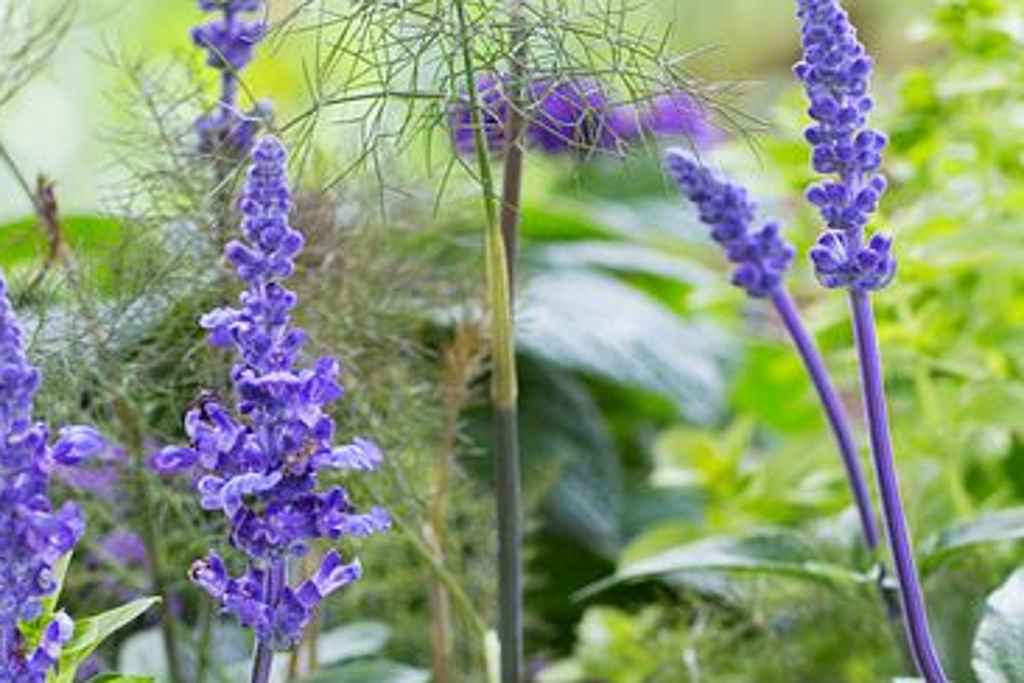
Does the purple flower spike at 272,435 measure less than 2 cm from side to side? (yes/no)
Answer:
no
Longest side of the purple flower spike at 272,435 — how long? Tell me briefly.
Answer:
8.4 cm, roughly.
